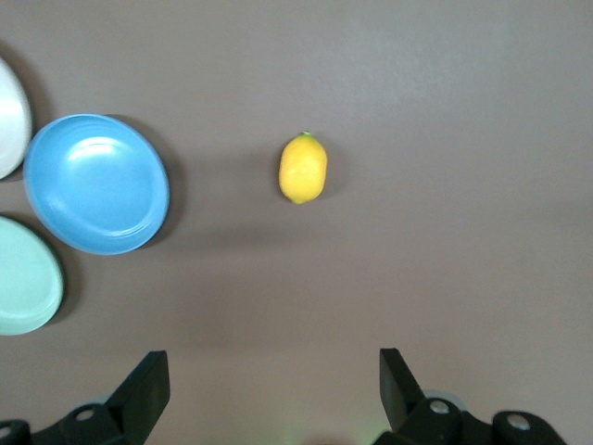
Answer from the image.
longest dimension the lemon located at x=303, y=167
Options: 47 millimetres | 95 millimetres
95 millimetres
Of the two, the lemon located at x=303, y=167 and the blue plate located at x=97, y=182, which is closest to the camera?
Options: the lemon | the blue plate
the lemon
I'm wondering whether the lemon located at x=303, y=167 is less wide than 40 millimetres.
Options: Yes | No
No
